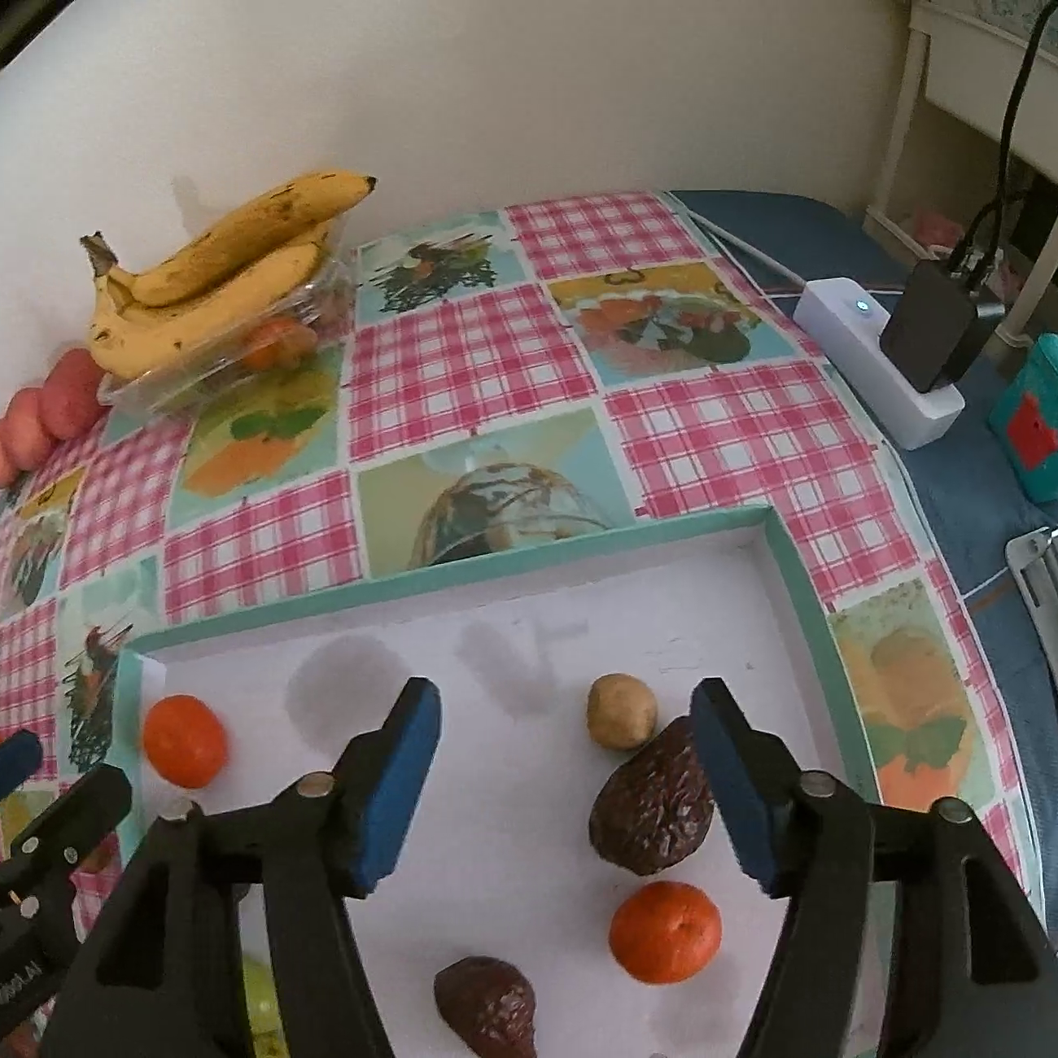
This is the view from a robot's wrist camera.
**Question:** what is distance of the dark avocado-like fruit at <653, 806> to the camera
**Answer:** ~13.2 centimetres

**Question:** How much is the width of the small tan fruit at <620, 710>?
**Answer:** ~2.4 centimetres

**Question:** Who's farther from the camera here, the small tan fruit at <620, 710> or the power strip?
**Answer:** the power strip

